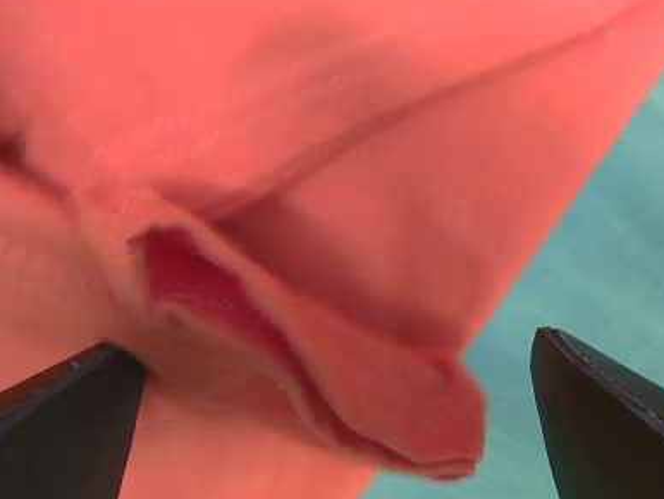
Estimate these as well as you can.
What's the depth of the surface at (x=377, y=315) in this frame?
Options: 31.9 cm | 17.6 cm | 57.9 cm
17.6 cm
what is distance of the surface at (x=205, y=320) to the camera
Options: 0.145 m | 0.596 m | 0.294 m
0.145 m
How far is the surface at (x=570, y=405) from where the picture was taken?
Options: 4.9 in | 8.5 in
4.9 in
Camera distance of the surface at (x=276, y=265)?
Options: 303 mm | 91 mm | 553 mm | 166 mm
166 mm
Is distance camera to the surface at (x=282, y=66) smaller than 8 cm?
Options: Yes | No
No
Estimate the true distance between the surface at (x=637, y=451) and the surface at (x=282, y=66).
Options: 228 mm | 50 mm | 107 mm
107 mm
